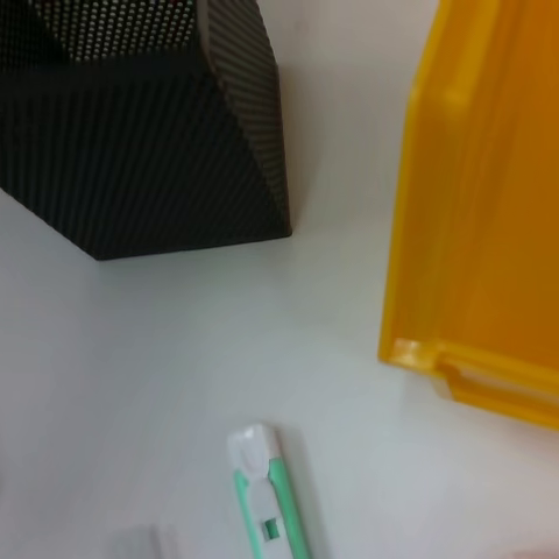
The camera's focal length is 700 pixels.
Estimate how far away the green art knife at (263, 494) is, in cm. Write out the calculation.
Real size ~ 1.6 cm
Endpoints: (239, 501), (292, 488)
Size in the image = sqrt((292 - 239)**2 + (501 - 488)**2) = 55 px
Distance = focal length * real size / size in the image = 700 * 1.6 / 55 = 20.4 cm
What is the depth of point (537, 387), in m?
0.158
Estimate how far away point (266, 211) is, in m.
0.229
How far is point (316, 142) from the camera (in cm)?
26.1
